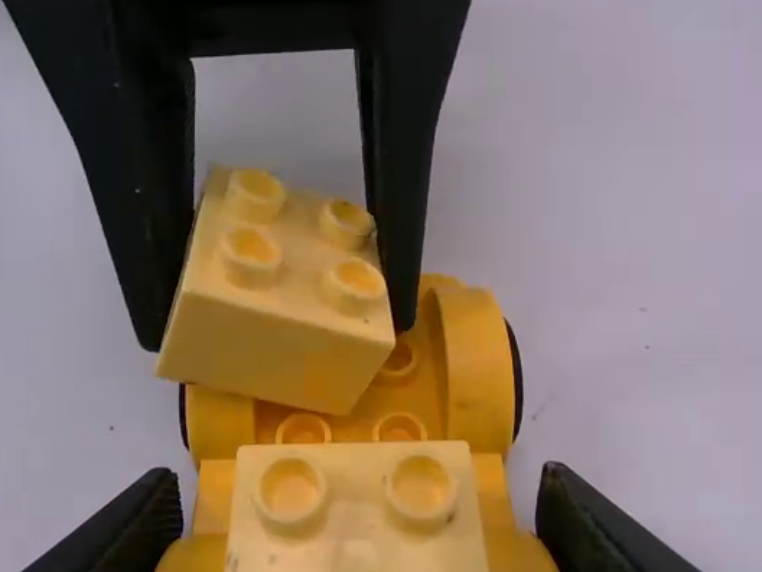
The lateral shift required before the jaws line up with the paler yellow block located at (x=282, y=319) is 0.01 m left.
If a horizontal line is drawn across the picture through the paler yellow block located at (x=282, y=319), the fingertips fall below it.
